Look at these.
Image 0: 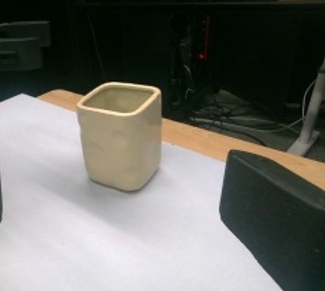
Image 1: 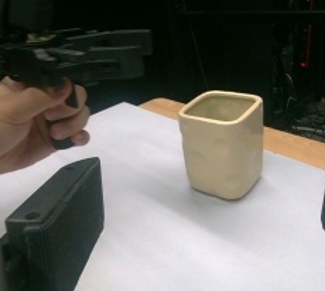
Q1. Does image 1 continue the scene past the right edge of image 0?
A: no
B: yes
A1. A

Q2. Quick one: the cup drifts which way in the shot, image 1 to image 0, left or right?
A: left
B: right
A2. A

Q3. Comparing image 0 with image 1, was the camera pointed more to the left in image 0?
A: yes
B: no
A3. B

